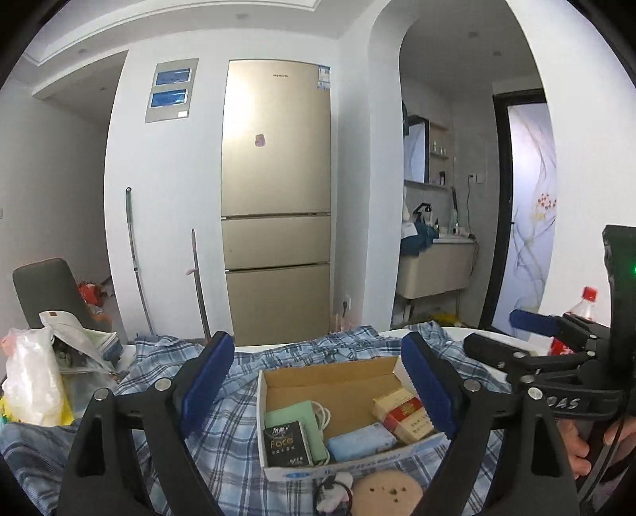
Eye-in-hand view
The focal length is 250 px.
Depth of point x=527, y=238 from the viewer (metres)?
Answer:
1.4
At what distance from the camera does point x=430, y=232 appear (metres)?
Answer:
1.5
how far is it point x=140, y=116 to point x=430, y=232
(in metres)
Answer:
2.1
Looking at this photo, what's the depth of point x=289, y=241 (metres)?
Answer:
1.2
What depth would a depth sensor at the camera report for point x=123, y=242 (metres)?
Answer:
1.3
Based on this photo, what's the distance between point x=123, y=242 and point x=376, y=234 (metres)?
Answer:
1.7
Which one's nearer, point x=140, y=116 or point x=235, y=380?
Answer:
point x=235, y=380
